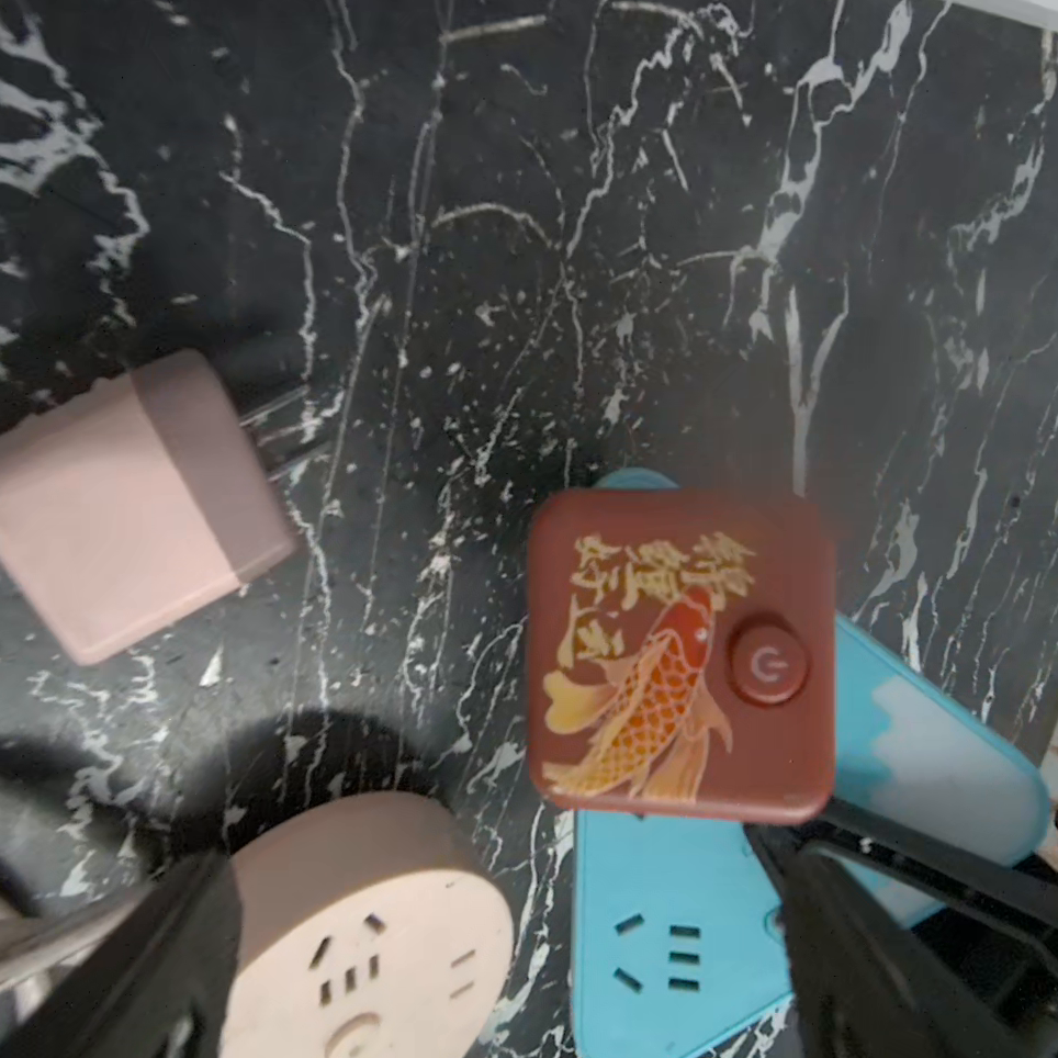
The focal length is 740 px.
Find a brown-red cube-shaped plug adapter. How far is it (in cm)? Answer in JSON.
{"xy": [681, 656], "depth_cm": 12.9}
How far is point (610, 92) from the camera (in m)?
0.185
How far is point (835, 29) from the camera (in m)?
0.218
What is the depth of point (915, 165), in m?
0.254
